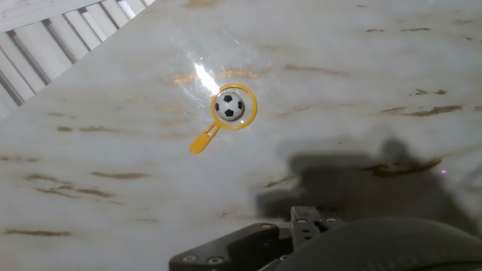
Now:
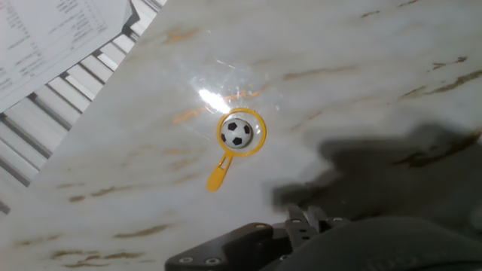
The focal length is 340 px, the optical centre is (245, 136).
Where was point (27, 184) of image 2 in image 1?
[19, 104]
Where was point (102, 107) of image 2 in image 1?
[110, 50]
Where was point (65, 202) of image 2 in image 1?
[53, 129]
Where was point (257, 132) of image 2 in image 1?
[249, 110]
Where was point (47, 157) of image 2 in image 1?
[46, 84]
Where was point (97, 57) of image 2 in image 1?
[118, 2]
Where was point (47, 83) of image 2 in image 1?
[64, 13]
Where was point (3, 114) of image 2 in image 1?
[13, 31]
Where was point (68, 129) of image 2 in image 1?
[73, 63]
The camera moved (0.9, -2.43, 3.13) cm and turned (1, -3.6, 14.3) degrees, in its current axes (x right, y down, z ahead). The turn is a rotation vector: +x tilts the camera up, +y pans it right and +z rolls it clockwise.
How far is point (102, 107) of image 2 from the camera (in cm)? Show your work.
Same point in image 1: (110, 50)
Lens distortion: small
Without the rotation = (110, 50) rotated by (-1, 3.6, -14.3) degrees = (119, 91)
Disparity in x = 119 - 102 = 17 px
Pixels from centre = 119 - 245 = -126 px
Depth = (focal length * move right - pixels from centre * move ahead) / disparity = (340 * 0.9 - (-126) * 3.13) / 17 = (306 - (-394.38)) / 17 = 700.38 / 17 = 41.2 cm
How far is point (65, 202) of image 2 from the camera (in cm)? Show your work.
Same point in image 1: (53, 129)
Lens distortion: small
Without the rotation = (53, 129) rotated by (-1, 3.6, -14.3) degrees = (85, 179)
Disparity in y = 179 - 202 = -23 px
Pixels from centre = 179 - 136 = 43 px
Depth = (focal length * move down - pixels from centre * move ahead) / disparity = (340 * (-2.43) - 43 * 3.13) / (-23) = (-826.2 - 134.59) / (-23) = -960.79 / (-23) = 41.8 cm
